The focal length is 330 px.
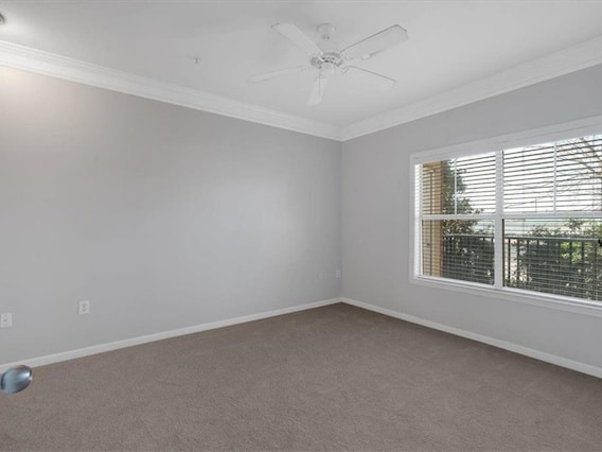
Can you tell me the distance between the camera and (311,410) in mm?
2230

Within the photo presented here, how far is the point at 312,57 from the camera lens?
8.53 feet

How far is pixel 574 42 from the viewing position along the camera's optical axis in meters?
2.67

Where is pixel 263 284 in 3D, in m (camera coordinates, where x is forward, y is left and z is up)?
(4.33, 0.49, -0.77)

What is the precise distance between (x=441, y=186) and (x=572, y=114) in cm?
138

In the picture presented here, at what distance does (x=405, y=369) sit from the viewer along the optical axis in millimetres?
2815

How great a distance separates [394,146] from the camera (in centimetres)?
432

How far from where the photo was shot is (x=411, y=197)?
4114 millimetres

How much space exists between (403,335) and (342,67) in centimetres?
281

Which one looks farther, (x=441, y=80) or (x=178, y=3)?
(x=441, y=80)

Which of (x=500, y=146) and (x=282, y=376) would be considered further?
(x=500, y=146)

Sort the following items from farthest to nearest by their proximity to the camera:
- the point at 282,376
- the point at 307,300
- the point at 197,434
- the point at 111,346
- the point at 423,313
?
1. the point at 307,300
2. the point at 423,313
3. the point at 111,346
4. the point at 282,376
5. the point at 197,434

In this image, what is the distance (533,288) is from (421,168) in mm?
1785

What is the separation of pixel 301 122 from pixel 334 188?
1.10 metres

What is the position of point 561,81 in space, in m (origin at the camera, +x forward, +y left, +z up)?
(2.87, -2.28, 1.27)

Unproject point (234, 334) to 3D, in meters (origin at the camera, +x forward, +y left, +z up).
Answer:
(3.69, 0.73, -1.21)

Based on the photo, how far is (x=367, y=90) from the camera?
3.65m

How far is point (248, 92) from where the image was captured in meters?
3.73

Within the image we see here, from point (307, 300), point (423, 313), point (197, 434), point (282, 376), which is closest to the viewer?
point (197, 434)

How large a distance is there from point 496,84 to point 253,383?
357cm

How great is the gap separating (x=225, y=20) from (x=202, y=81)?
1.10 meters

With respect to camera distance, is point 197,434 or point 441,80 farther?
point 441,80

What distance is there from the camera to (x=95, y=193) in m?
3.18
